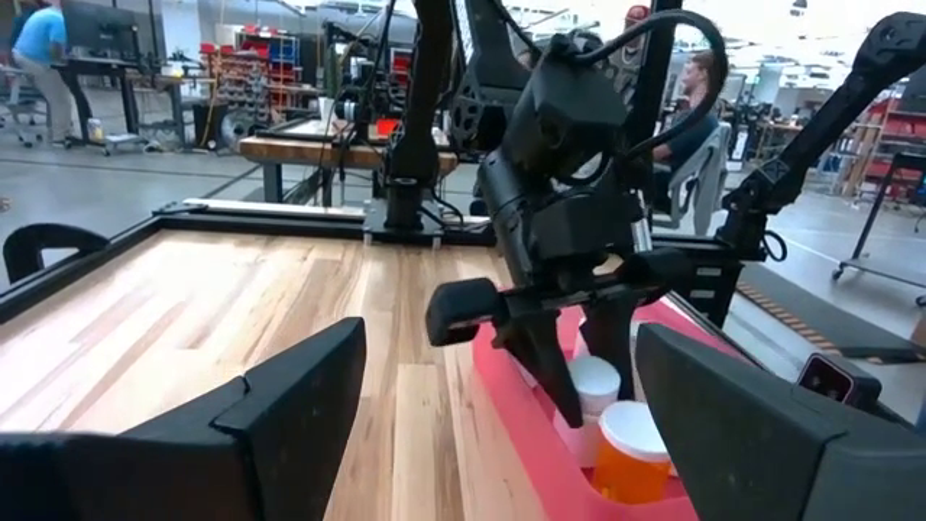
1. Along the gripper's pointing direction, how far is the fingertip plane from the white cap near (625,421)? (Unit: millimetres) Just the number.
136
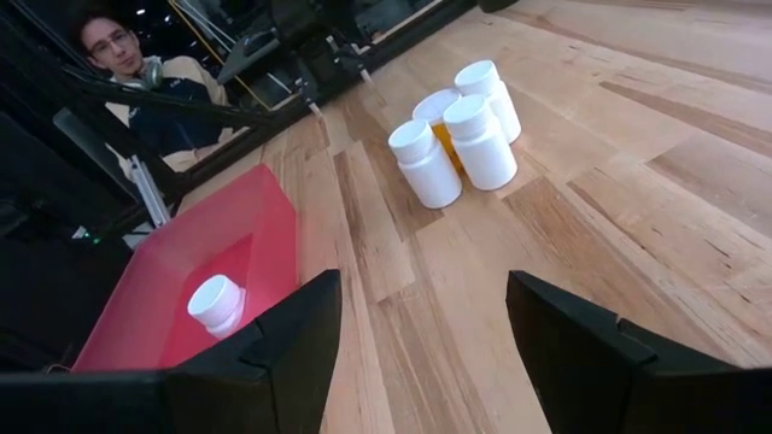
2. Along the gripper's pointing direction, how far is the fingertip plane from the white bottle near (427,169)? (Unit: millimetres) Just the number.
218
